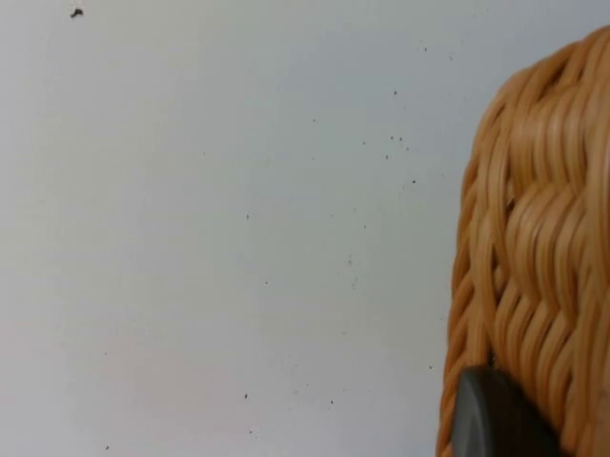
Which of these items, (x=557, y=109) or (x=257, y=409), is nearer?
(x=557, y=109)

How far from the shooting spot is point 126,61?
0.722ft

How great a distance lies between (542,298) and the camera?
0.093m

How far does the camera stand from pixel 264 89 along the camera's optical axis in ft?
0.788

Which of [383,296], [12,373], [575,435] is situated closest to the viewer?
[575,435]

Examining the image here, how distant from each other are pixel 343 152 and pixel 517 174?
0.158 metres

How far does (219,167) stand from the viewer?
0.233 meters

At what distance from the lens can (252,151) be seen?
0.781ft

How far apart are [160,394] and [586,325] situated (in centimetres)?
17.7

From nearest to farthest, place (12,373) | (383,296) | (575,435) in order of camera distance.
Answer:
(575,435)
(12,373)
(383,296)

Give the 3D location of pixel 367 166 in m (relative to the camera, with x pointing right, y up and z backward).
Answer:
(0.026, 0.032, -0.256)

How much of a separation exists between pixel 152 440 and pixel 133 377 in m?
0.025

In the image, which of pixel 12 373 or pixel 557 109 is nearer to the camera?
pixel 557 109

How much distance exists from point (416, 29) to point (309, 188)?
9.2 centimetres

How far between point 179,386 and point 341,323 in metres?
0.072

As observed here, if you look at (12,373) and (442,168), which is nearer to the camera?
(12,373)

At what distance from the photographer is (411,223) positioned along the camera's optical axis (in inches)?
10.41

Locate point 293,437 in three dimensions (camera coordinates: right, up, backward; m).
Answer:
(-0.006, -0.083, -0.244)

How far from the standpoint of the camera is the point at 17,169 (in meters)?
0.206

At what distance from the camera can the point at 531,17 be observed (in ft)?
0.960

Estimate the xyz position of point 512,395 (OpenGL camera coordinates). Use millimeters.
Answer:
(34, -26, -99)

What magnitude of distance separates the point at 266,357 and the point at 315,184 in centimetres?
7.5

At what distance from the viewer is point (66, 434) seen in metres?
0.212
